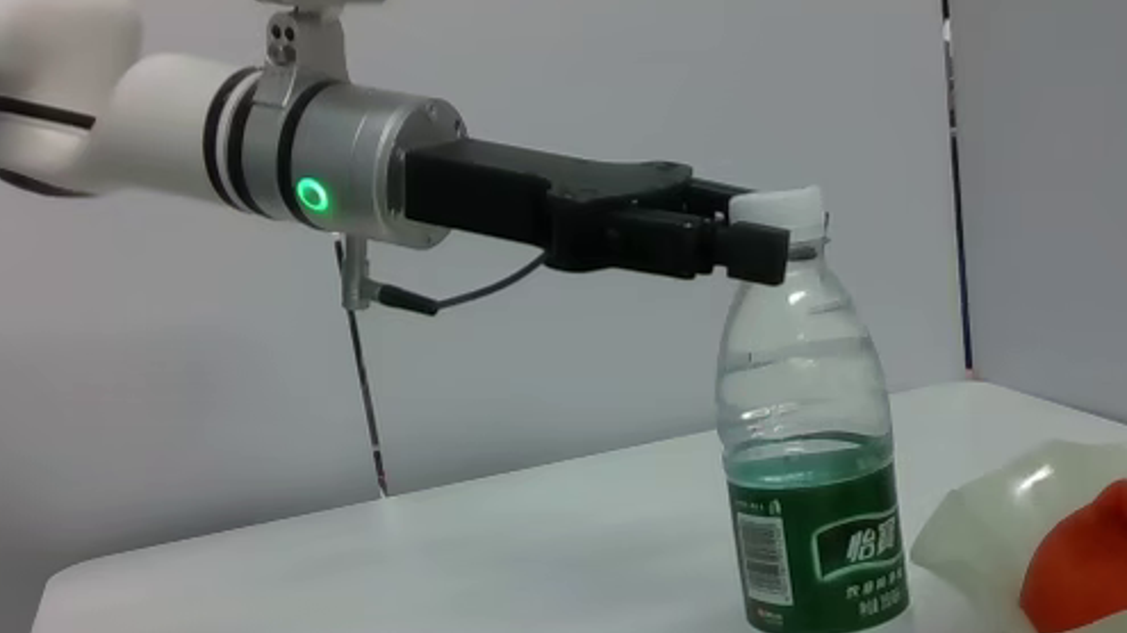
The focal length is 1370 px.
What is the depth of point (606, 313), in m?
0.88
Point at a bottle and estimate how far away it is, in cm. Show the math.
Pixel: (804, 426)
Opposite edges: (724, 468), (891, 450)
Size in the image = √((891 - 724)² + (468 - 450)²) = 168 px
True size ≈ 5.9 cm
Depth = focal length × true size / size in the image = 1370 × 5.9 / 168 = 48.1 cm
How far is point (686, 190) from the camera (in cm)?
48.1
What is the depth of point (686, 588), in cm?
63.4
